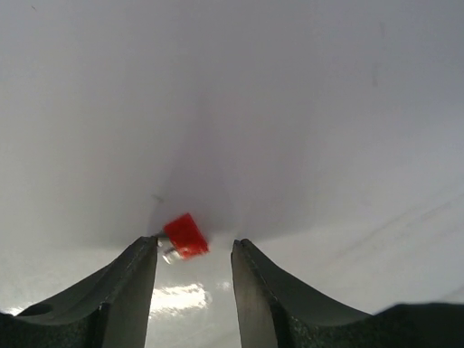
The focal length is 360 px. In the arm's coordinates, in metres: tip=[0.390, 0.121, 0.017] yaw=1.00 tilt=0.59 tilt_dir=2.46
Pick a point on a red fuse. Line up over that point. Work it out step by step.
Red fuse: pixel (183, 232)
Spot straight below the gripper: (186, 243)
Error right in the picture ≈ -0.001 m
Error up in the picture ≈ 0.005 m
Picture right, in the arm's axes = (cos(yaw), sin(yaw)) = (cos(1.00), sin(1.00)) = (0.540, 0.841)
Picture up, in the arm's axes = (-sin(yaw), cos(yaw)) = (-0.841, 0.540)
Move = error right * picture right + error up * picture up = -0.001 * (0.540, 0.841) + 0.005 * (-0.841, 0.540) = (-0.005, 0.002) m
Target = tip + move = (0.390, 0.121) + (-0.005, 0.002) = (0.385, 0.123) m
Distance to move = sqrt((-0.005)^2 + 0.002^2) = 0.005 m
Lined up to begin with (within 0.02 m)? 0.005 < 0.02, so yes
